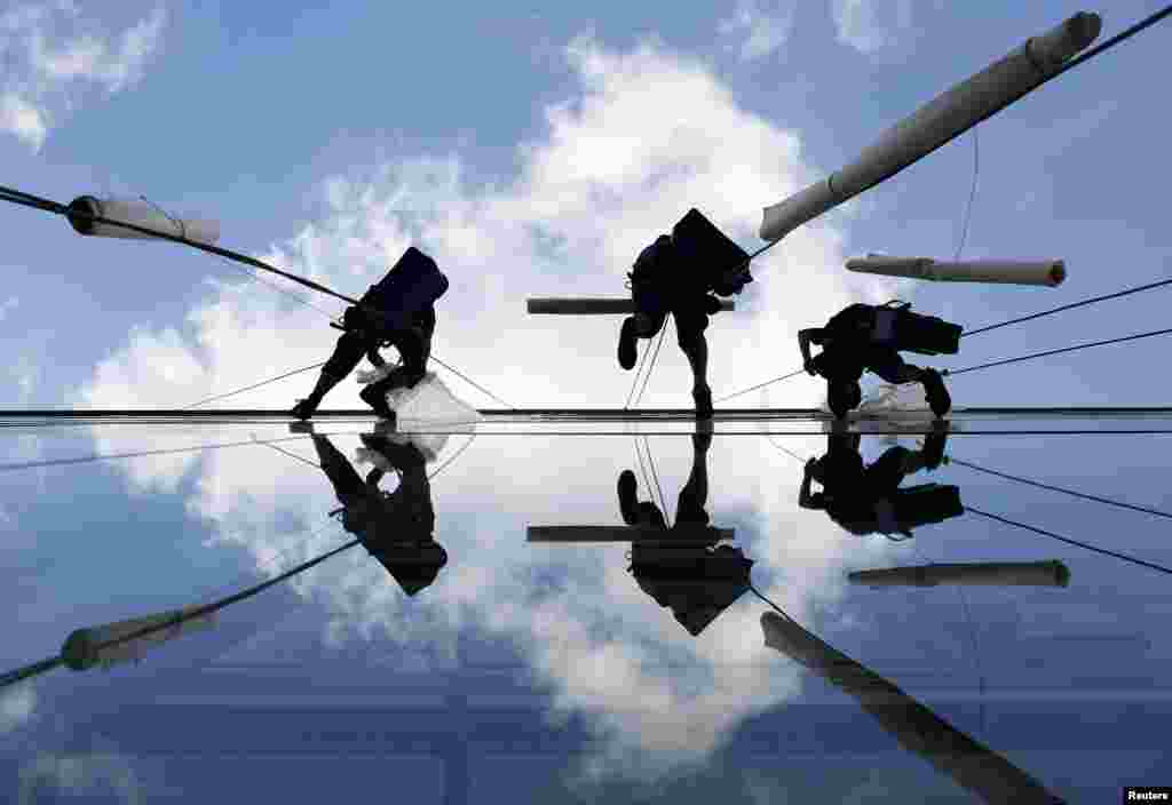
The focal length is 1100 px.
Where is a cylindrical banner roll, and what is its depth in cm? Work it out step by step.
Location: (936, 121)
Opposite edges: (761, 237), (1101, 18)
Apparent size = √((1101 - 761)² + (237 - 18)²) = 404 px
True size ≈ 176.2 cm
Distance = focal length × true size / apparent size = 1100 × 176.2 / 404 = 479.8 cm
